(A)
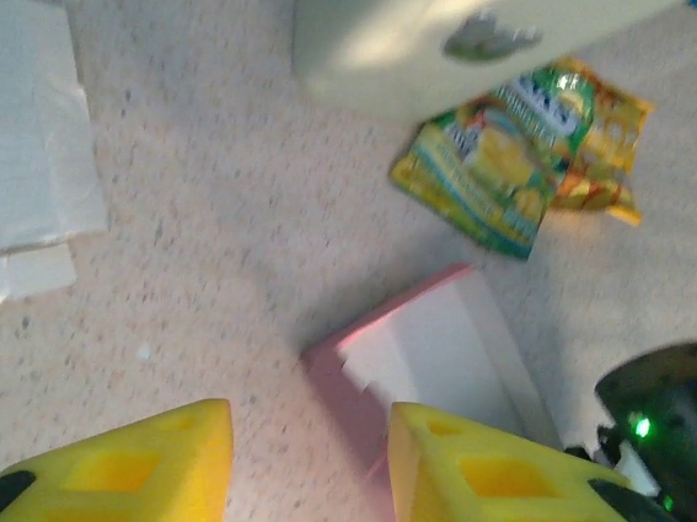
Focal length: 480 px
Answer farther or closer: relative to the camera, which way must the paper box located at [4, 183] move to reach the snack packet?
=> farther
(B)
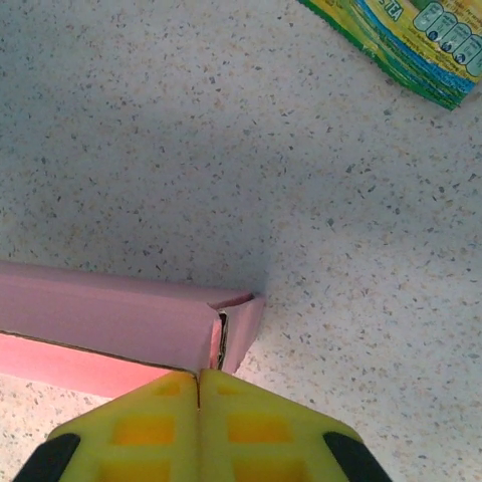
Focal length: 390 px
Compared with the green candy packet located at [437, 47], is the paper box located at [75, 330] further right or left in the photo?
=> left
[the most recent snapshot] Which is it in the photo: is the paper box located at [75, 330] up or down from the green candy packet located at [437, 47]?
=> down
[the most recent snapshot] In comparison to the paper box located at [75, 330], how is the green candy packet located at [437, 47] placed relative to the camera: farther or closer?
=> farther
